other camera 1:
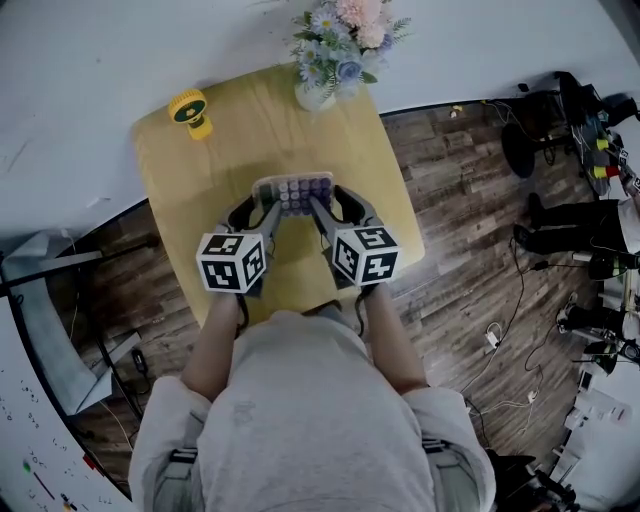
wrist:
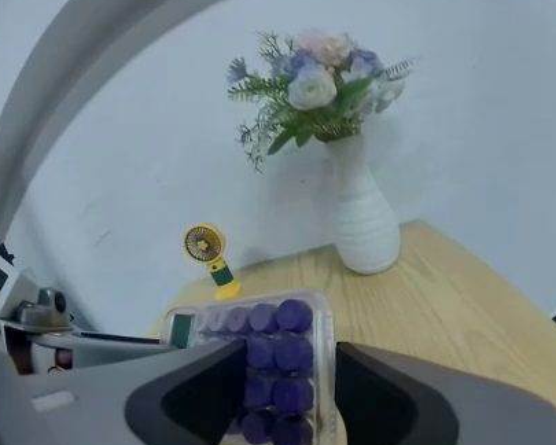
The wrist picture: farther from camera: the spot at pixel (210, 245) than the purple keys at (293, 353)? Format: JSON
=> {"result": true}
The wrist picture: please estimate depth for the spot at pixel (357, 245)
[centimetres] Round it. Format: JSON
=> {"result_cm": 27}
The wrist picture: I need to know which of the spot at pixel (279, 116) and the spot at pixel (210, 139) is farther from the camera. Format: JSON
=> {"result": "spot at pixel (210, 139)"}
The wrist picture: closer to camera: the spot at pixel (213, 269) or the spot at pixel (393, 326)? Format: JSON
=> {"result": "spot at pixel (393, 326)"}
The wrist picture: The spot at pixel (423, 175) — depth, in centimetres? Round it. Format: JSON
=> {"result_cm": 37}
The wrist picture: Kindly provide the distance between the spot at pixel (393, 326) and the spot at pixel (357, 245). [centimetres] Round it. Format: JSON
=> {"result_cm": 12}
